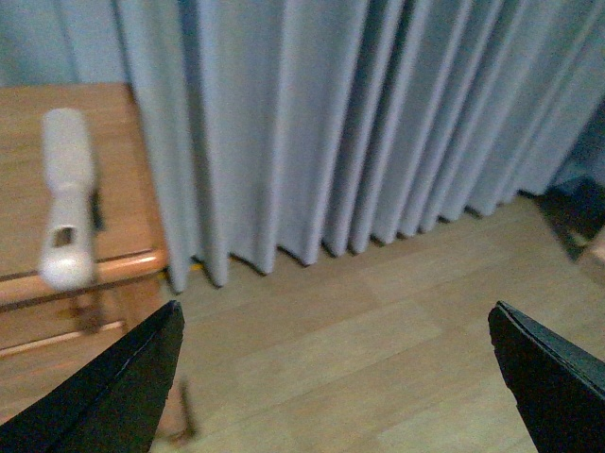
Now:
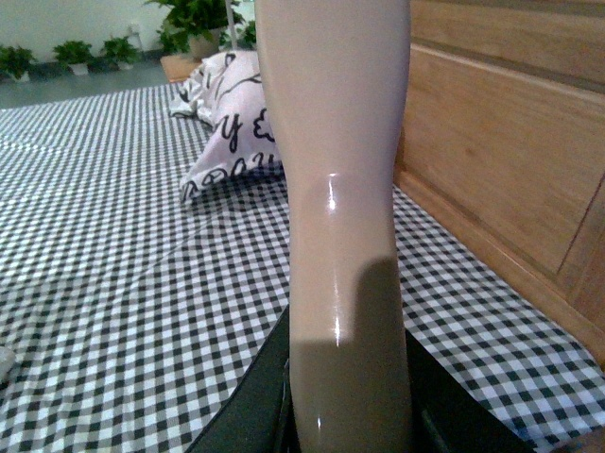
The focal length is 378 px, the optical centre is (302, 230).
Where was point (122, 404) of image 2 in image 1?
out of view
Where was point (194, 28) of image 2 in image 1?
out of view
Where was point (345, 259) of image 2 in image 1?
moved
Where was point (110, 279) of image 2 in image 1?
out of view
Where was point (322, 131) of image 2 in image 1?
moved
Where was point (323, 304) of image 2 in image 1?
moved
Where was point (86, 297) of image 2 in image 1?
out of view
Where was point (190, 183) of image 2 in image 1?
out of view
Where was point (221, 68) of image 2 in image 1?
out of view
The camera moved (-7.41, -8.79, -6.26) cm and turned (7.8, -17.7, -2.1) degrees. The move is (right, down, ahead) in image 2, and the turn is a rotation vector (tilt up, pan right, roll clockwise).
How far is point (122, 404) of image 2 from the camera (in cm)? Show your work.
In image 1: out of view, so can't triangulate
Estimated depth ~ 38.1 cm
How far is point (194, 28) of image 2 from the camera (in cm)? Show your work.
In image 1: out of view, so can't triangulate
Estimated depth ~ 138.2 cm
